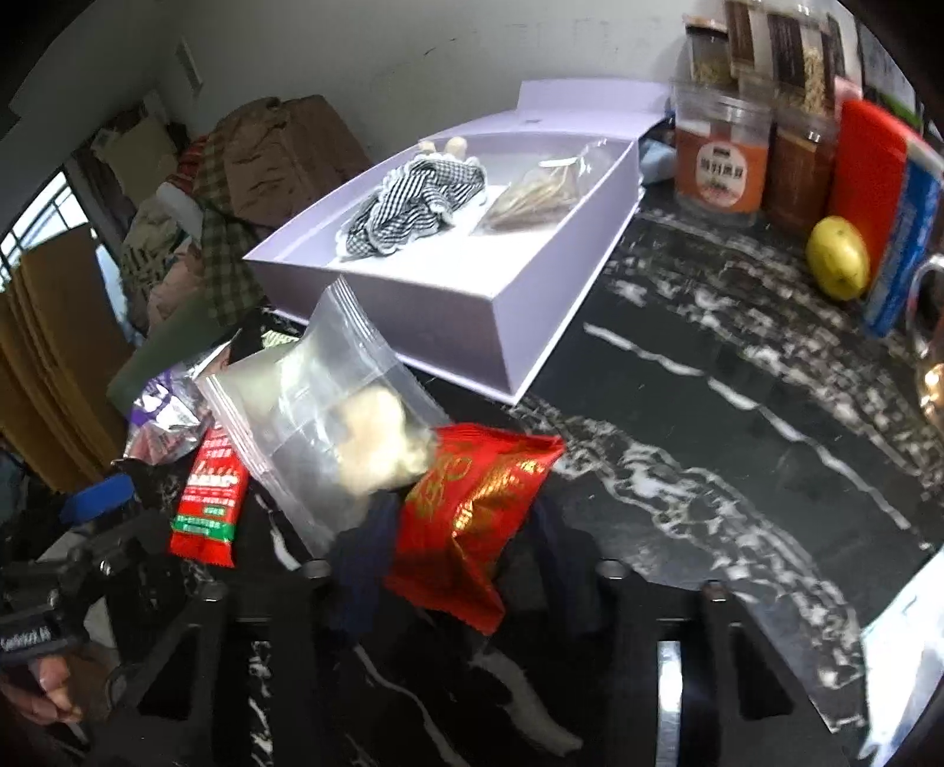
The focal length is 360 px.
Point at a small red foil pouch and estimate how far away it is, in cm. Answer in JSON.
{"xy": [472, 502], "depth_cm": 10.4}
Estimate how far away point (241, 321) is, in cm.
27.9
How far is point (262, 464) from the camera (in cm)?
11.9
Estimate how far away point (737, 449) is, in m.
0.12
